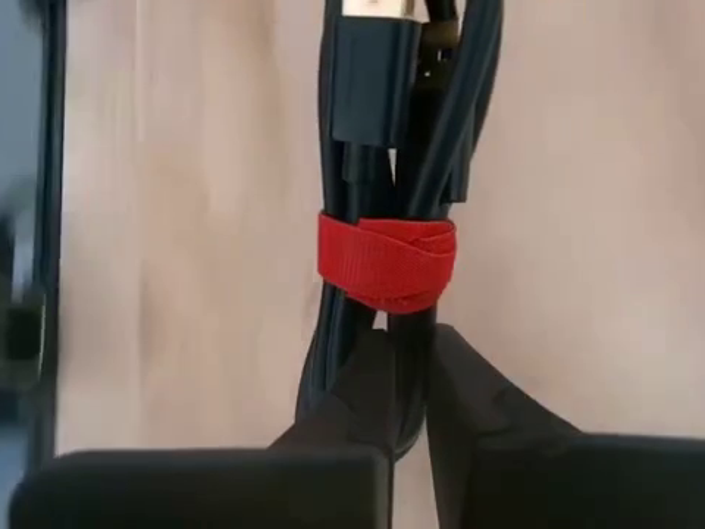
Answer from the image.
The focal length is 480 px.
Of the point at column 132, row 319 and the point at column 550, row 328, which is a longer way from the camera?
the point at column 132, row 319
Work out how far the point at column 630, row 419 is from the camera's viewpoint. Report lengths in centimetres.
16.7 centimeters
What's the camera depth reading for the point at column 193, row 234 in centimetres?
24.6 centimeters
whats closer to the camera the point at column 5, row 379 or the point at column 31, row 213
the point at column 5, row 379
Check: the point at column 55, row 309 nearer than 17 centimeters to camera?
no
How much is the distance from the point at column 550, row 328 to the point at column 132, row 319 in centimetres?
20.0 centimeters
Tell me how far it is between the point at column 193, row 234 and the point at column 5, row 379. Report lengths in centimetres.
11.4 centimeters
